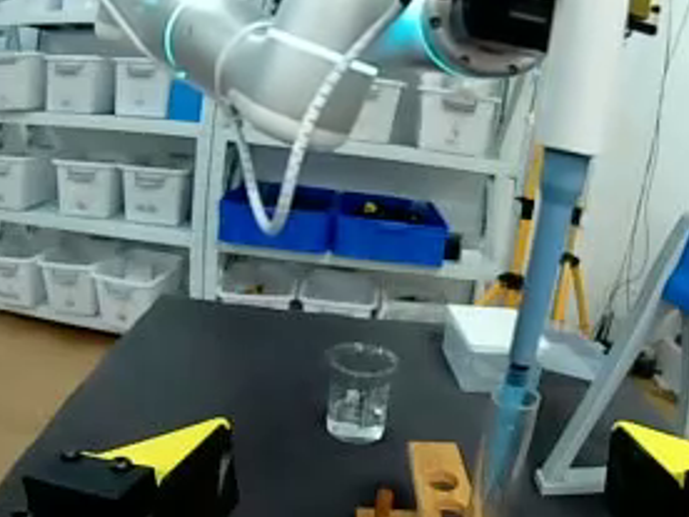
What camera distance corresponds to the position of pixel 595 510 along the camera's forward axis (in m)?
0.396

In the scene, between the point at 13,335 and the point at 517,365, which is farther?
the point at 13,335

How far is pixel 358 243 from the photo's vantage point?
191.4 centimetres

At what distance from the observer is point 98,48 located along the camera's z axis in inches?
87.64

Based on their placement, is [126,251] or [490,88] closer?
[490,88]

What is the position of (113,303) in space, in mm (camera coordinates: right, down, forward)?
(-956, 185, 2022)

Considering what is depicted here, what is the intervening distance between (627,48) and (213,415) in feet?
8.432

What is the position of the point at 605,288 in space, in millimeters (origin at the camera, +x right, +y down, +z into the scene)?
(1352, 163, 2511)

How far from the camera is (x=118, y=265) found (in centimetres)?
210.0

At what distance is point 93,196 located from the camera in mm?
2002

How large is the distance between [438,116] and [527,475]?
1.565 meters

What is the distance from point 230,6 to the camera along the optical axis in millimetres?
468

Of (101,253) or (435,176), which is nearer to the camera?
(101,253)

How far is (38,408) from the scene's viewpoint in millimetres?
1608

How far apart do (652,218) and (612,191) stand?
0.992ft

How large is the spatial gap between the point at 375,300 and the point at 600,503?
5.879 feet

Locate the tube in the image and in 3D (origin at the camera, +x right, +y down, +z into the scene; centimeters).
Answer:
(500, 470), at (6.3, 9.0, 20.3)

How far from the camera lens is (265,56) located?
0.380m
